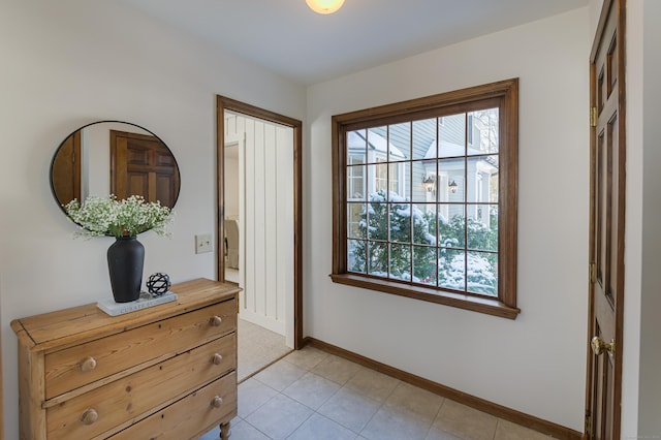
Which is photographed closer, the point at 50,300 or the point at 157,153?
the point at 50,300

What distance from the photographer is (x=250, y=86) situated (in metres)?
2.37

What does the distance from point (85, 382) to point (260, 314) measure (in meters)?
2.25

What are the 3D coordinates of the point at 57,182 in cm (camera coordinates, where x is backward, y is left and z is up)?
(-143, 130, 18)

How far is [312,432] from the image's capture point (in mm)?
1854

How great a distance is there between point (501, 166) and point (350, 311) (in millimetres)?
1656

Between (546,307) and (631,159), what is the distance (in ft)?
4.28

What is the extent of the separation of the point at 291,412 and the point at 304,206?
5.49 feet

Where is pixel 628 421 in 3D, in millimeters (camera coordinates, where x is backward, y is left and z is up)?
(-826, -822, -557)

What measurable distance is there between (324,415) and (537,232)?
1.80 metres

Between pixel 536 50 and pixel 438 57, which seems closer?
pixel 536 50

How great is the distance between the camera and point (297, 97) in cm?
280

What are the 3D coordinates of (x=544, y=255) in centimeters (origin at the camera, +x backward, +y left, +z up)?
(-183, -131, -22)

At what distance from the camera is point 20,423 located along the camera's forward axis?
137 cm

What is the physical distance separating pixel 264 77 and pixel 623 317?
2586 mm

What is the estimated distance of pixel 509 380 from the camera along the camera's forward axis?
1960mm

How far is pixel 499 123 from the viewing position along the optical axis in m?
2.00

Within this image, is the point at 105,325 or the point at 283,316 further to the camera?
the point at 283,316

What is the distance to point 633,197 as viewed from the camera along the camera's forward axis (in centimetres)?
81

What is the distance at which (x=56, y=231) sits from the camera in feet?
4.75

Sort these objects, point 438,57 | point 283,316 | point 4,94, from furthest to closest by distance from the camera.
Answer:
point 283,316 > point 438,57 > point 4,94

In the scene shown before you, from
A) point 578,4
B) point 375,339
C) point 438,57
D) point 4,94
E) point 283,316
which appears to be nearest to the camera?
point 4,94

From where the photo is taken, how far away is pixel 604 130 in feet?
4.26
